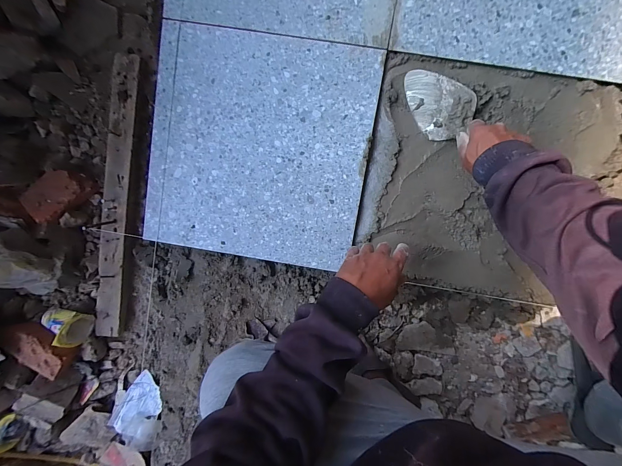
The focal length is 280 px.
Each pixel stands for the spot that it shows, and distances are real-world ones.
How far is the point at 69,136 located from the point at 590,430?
118.9cm

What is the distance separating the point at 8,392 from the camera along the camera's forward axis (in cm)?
61.9

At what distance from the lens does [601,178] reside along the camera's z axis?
49.0cm

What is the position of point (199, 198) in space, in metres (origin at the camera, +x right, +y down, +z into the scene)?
(-0.208, -0.064, 0.519)

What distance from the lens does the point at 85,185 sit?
1.993 ft

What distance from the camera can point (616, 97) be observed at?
0.475 meters

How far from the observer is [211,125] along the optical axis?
50.2 cm

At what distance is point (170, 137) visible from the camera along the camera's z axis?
508 mm

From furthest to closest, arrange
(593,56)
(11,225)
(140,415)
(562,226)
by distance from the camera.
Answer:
(140,415) → (11,225) → (593,56) → (562,226)

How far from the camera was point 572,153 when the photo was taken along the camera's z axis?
0.486 meters

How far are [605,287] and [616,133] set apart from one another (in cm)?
39.4

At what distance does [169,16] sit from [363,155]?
1.344ft

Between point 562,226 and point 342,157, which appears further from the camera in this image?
point 342,157

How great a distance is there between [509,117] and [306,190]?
373 millimetres

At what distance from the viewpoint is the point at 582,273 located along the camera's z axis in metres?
0.270

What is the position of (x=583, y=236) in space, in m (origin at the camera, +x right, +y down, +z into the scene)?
(0.266, 0.004, 0.273)

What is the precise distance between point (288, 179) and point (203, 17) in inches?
12.20

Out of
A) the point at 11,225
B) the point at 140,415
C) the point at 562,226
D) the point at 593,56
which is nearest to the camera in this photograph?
the point at 562,226

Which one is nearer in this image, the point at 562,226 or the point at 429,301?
the point at 562,226

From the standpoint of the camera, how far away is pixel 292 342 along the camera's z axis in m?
0.299

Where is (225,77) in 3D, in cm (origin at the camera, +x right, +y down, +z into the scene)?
(-15.1, -27.5, 49.2)

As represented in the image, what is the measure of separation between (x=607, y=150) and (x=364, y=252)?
48.0 cm

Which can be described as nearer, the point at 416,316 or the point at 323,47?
the point at 323,47
